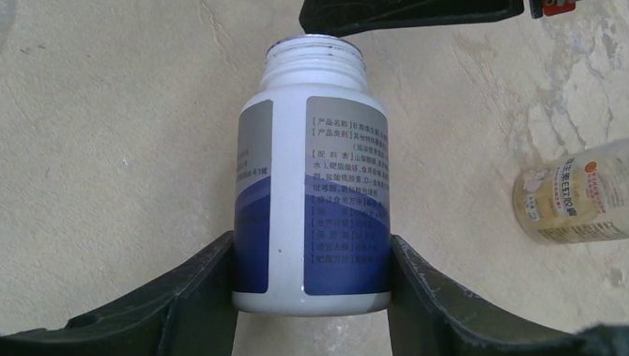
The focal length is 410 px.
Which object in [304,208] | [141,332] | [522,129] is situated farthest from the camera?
[522,129]

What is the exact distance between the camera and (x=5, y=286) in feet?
0.518

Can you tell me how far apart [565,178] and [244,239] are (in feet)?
0.591

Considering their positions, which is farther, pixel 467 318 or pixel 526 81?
pixel 526 81

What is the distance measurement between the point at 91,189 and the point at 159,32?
0.081m

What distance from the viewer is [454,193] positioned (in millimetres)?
231

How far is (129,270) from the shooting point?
0.564ft

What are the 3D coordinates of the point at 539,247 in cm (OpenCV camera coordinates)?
(13.8, 4.3, 24.2)

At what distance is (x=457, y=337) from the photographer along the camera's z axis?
0.211ft

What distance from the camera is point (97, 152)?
178mm

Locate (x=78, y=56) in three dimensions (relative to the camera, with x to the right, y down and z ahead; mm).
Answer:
(-105, -54, 185)

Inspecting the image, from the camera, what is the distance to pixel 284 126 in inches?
4.57

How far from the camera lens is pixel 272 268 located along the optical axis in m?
0.109

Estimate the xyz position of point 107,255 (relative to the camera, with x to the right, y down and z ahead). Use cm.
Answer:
(-8.5, 3.2, 17.1)

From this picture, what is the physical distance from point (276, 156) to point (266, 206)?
14 mm

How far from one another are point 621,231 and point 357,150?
16.2 centimetres

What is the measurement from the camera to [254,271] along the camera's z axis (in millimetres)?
112

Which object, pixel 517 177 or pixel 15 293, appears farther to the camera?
pixel 517 177

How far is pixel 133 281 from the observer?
172 millimetres

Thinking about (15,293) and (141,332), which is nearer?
(141,332)

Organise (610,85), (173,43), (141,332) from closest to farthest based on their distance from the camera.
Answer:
(141,332), (173,43), (610,85)

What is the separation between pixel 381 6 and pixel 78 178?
14.1cm

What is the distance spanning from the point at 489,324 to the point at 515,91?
0.778 ft
